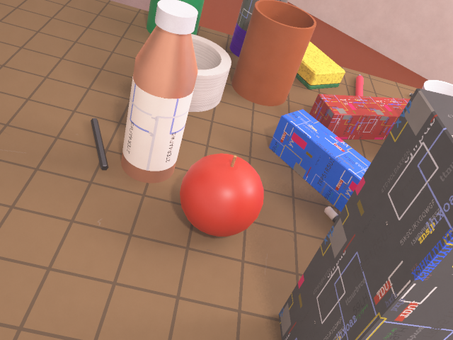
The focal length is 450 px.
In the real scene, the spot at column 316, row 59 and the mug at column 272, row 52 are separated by 6 inches, point to point.
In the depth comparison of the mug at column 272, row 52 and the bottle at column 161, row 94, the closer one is the bottle.
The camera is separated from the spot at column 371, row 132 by 22 inches.
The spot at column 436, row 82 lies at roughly 21 inches from the camera.
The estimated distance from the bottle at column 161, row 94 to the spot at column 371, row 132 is 12 inches.
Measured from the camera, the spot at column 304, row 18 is 22 inches away.
